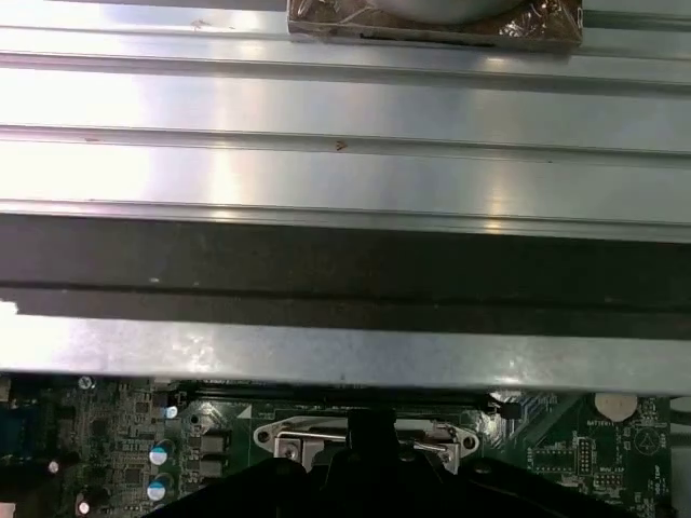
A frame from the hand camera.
* **depth of pixel (509, 180) (cm):** 23.3
* **which farther pixel (406, 36) or pixel (634, 495):** pixel (406, 36)
* **nearer the camera, pixel (37, 393) or pixel (468, 75):** pixel (37, 393)
* **distance camera to pixel (171, 141) (cm):** 23.0
* **range to pixel (166, 430) (cm):** 19.3
